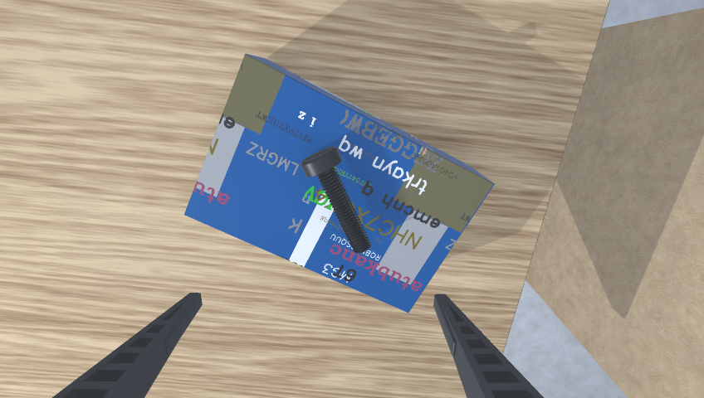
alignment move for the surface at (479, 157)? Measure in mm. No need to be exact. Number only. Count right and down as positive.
[141, -10]
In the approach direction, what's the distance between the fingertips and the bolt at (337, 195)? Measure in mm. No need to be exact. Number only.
136
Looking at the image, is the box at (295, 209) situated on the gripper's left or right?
left
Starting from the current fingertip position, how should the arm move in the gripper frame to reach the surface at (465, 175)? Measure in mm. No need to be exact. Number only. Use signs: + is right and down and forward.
[107, -9, 157]
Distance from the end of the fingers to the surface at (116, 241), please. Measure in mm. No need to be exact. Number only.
339
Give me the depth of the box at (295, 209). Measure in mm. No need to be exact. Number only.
294
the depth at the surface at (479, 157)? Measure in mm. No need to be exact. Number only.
347
